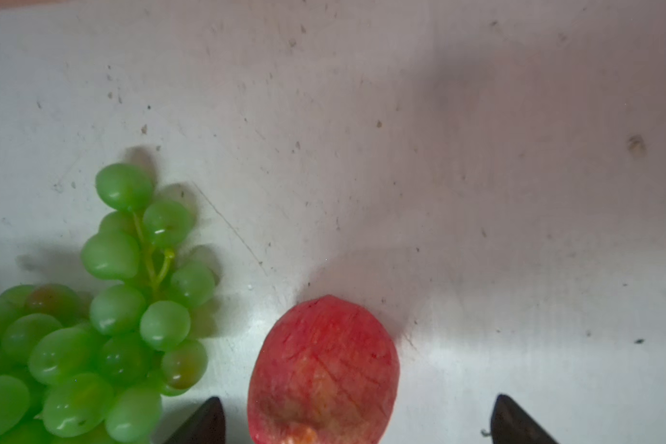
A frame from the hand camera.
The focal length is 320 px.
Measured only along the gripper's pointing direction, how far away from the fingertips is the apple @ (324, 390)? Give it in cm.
0.9 cm
